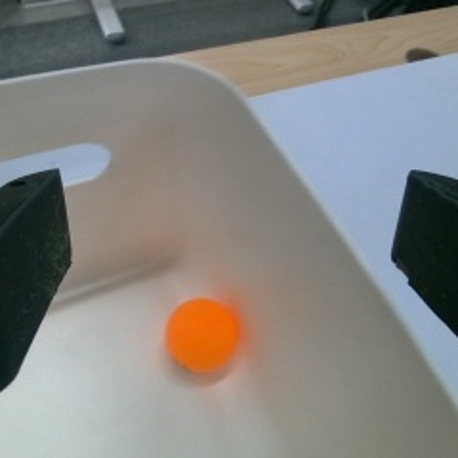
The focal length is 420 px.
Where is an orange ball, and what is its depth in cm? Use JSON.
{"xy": [203, 334], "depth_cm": 23.4}
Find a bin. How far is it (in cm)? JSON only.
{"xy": [334, 287], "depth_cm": 13.9}
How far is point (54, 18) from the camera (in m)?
1.515
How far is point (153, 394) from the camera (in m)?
0.236
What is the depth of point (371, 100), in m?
0.392
